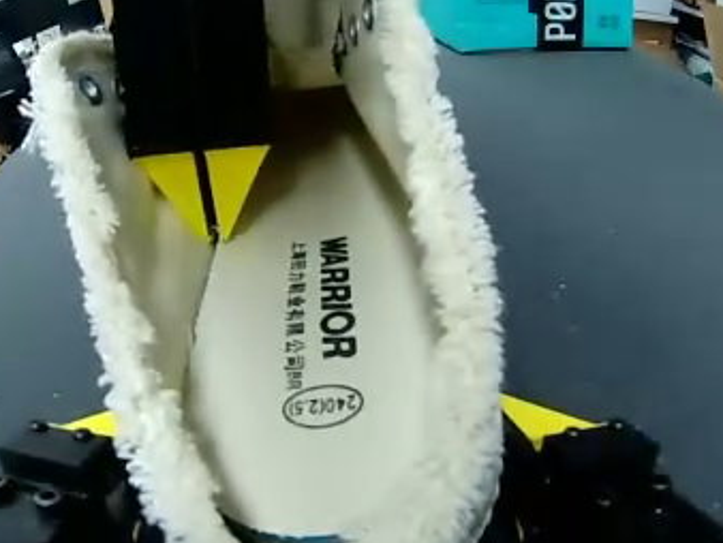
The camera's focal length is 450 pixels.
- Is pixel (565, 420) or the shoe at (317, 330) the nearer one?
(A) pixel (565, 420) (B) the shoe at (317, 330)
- (A) pixel (565, 420)
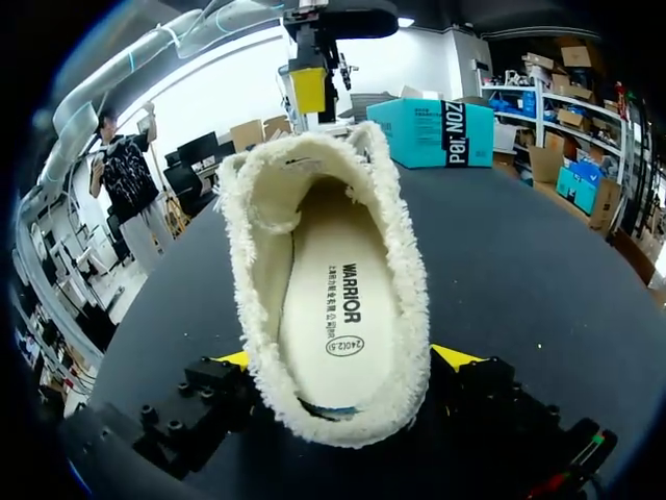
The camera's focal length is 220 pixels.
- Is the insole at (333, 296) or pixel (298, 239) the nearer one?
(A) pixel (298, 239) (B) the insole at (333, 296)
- (B) the insole at (333, 296)
